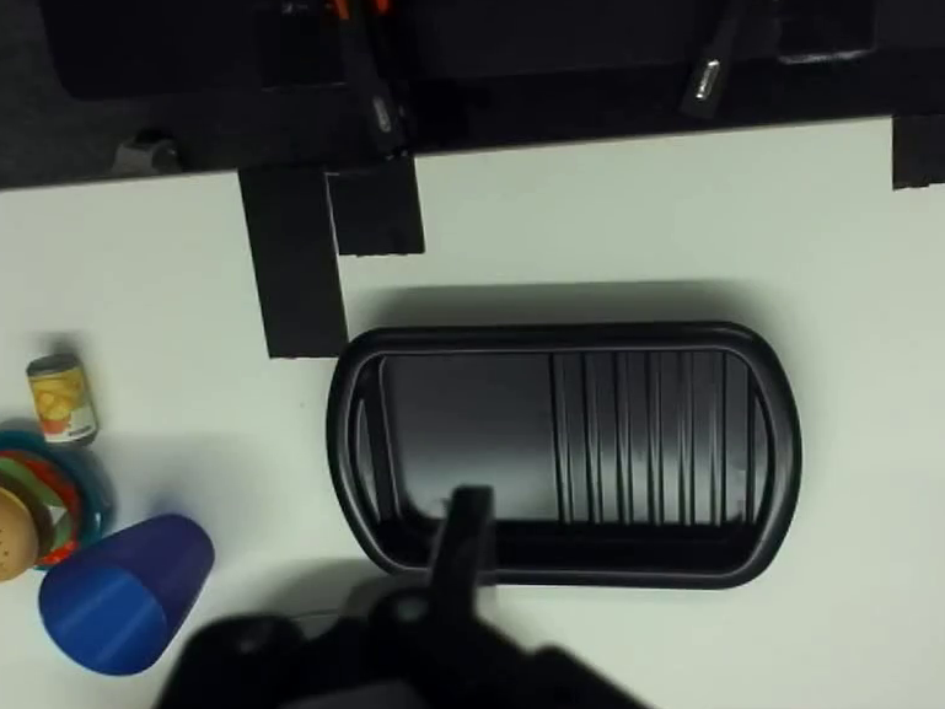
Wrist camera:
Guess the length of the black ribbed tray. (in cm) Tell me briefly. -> around 26.3cm
